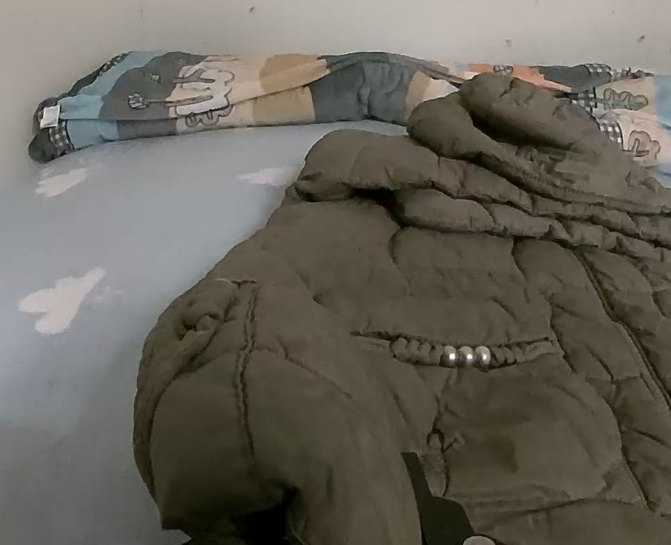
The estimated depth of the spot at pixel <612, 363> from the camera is 8.6 inches.
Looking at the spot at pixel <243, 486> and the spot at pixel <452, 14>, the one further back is the spot at pixel <452, 14>.
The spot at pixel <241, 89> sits 29.9 inches from the camera.
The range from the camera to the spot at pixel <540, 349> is 9.0 inches.
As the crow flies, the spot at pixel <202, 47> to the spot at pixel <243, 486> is 54.0 inches.
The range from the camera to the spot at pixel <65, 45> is 31.8 inches.
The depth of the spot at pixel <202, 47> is 45.3 inches.
